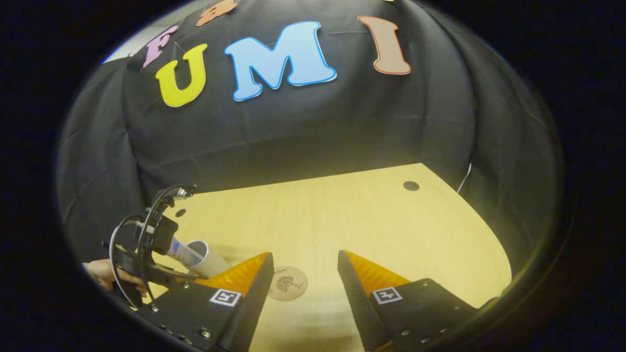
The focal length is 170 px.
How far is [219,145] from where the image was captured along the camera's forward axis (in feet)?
1.941

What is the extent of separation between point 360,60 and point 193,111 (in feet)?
2.176

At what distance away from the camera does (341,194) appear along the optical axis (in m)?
0.523

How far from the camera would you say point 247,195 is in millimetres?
588

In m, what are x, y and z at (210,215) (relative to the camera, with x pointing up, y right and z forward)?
(-0.153, -0.354, 0.487)

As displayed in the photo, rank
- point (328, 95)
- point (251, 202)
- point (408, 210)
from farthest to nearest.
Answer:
point (251, 202), point (328, 95), point (408, 210)

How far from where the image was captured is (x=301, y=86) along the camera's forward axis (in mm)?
472

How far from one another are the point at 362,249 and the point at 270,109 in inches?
21.53

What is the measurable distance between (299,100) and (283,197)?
1.218ft

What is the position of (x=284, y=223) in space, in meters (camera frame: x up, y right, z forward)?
(-0.148, -0.077, 0.434)

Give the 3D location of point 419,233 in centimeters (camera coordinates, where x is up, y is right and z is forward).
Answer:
(-15.2, 25.7, 32.2)

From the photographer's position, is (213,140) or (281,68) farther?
(213,140)

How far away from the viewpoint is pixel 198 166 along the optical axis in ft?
2.060

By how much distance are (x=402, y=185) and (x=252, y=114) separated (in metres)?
0.591

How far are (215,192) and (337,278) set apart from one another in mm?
623

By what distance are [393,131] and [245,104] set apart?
54.5 centimetres

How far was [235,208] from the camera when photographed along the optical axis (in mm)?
521

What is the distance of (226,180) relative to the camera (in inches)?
26.41

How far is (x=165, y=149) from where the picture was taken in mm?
567

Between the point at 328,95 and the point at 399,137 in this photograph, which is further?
the point at 399,137

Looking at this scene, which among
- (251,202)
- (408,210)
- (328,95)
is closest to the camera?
(408,210)

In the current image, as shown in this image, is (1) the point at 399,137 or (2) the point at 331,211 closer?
(2) the point at 331,211

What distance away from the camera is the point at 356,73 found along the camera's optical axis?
1.413 ft
